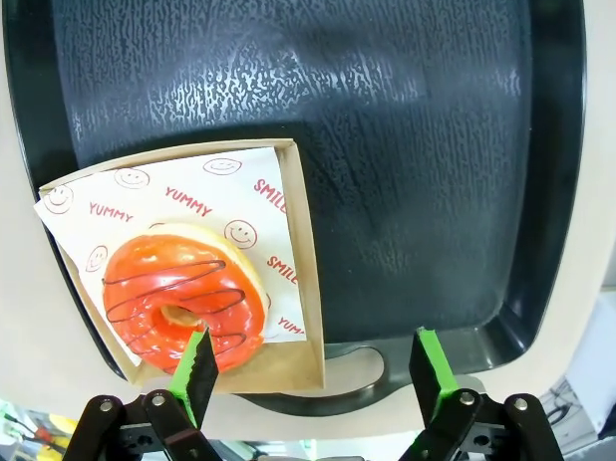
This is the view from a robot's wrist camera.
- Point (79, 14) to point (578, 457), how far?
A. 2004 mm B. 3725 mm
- B
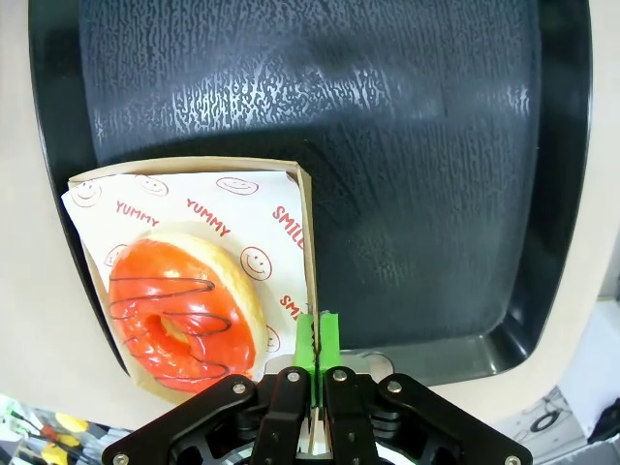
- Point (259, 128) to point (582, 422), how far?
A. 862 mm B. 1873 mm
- B
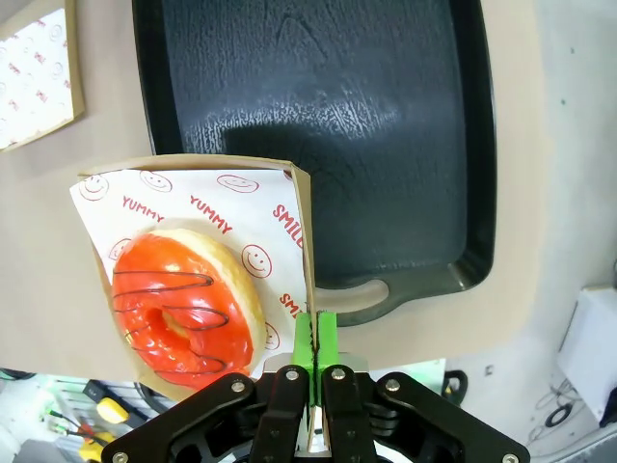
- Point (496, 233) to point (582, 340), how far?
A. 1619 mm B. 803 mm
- A
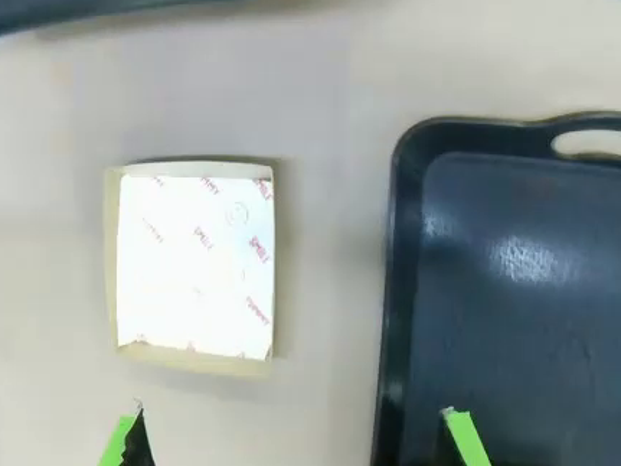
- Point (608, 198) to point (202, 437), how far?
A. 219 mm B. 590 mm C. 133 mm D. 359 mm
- D
